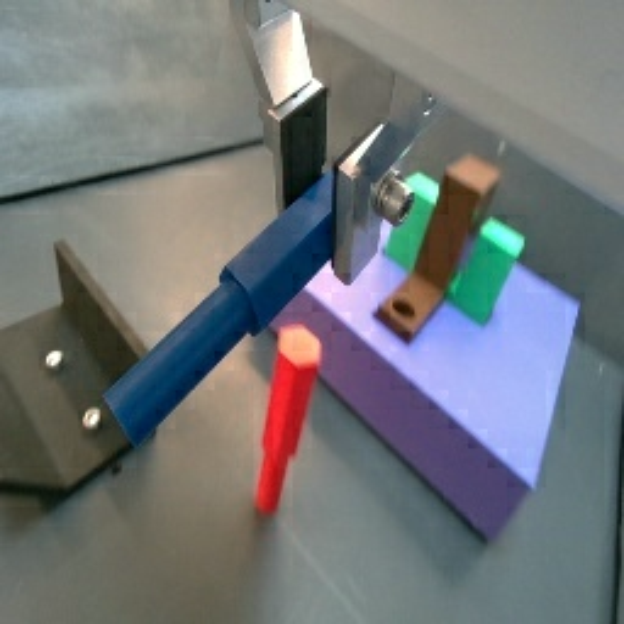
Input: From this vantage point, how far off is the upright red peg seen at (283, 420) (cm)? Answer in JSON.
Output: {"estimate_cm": 19.3}
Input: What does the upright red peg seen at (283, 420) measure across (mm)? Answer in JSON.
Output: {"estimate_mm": 19}
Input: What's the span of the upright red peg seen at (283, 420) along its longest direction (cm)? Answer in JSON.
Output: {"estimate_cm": 10.3}
